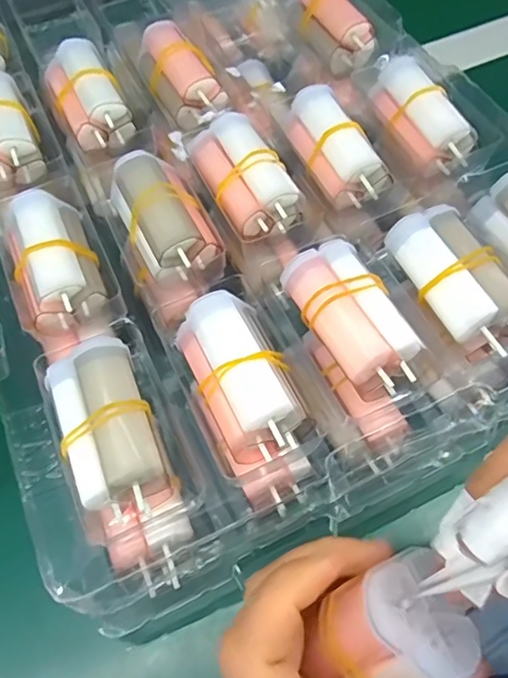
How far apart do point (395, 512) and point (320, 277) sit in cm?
10.8

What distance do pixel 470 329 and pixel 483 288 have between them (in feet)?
0.057

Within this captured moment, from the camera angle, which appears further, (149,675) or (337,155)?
(337,155)

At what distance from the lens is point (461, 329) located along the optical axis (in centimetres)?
22.6

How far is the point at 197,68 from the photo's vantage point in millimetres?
303

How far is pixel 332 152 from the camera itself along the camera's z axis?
10.75 inches

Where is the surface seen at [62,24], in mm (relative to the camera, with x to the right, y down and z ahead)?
(-141, -232, 399)

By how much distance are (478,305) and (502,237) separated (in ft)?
0.165

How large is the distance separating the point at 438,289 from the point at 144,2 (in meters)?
0.325

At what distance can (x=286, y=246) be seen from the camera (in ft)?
0.946

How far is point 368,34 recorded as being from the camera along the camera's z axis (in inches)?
12.69

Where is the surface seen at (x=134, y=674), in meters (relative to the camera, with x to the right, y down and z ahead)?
(-0.049, 0.137, 0.222)

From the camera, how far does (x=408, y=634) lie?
151 mm

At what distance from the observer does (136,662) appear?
0.734 feet

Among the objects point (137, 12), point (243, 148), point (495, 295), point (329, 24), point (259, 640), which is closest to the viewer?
point (259, 640)

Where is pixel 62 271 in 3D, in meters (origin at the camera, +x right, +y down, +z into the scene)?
(-0.086, -0.030, 0.242)

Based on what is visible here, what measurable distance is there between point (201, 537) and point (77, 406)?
0.250 feet

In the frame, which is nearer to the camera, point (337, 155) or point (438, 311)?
point (438, 311)

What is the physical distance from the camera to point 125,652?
225mm

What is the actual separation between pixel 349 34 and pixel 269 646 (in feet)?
1.043

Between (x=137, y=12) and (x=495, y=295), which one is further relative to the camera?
(x=137, y=12)

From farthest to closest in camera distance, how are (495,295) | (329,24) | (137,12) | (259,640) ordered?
1. (137,12)
2. (329,24)
3. (495,295)
4. (259,640)

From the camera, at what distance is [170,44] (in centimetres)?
30.9
